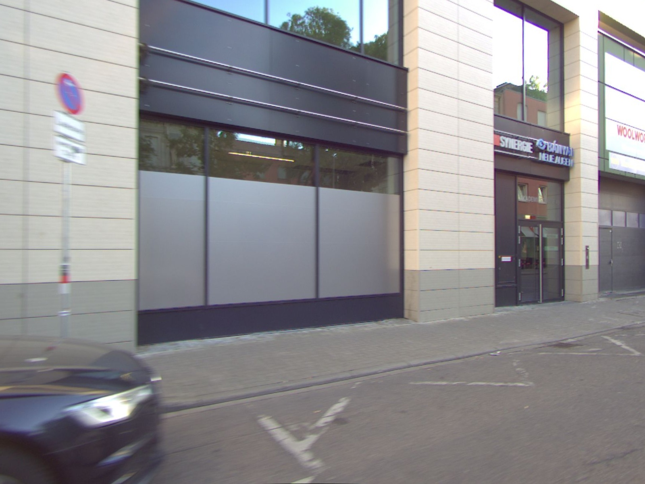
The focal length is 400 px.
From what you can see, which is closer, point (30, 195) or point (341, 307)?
point (30, 195)

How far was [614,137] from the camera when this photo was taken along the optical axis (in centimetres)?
1399

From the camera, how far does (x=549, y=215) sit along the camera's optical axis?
12.8 metres

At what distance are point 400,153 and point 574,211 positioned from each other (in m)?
6.76

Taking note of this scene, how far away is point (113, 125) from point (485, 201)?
8.21m

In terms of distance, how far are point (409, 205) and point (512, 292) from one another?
4685mm

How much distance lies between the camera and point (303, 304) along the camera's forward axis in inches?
299

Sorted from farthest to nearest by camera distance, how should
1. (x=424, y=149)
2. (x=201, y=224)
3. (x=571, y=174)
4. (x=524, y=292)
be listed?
(x=524, y=292), (x=571, y=174), (x=424, y=149), (x=201, y=224)

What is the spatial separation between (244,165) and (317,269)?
13.9m

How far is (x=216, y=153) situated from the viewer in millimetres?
20475

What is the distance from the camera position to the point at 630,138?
14597 millimetres

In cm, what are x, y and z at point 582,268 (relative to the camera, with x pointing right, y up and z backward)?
(790, -79, -1222)

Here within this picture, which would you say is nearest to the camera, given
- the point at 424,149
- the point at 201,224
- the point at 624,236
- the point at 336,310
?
the point at 201,224

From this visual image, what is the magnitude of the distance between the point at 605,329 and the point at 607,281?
26.6 ft

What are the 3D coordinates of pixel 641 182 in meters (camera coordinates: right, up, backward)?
(12.83, 2.28, -16.25)

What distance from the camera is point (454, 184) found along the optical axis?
30.5 ft

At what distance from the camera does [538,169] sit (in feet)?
38.3

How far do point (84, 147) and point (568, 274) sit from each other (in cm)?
1307

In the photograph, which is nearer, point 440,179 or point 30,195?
point 30,195

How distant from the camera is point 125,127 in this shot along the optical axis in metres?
5.68

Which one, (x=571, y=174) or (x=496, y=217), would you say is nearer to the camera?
(x=496, y=217)

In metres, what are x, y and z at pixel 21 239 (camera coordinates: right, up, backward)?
(-3.89, 0.03, -5.06)

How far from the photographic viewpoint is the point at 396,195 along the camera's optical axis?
356 inches
